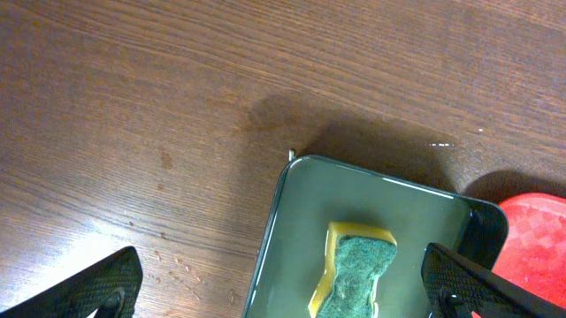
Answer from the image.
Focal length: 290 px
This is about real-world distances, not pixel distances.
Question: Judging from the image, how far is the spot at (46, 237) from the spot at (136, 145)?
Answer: 12.8 centimeters

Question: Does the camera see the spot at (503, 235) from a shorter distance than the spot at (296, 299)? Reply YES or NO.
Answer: YES

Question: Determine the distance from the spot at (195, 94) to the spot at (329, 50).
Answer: 12.0 centimeters

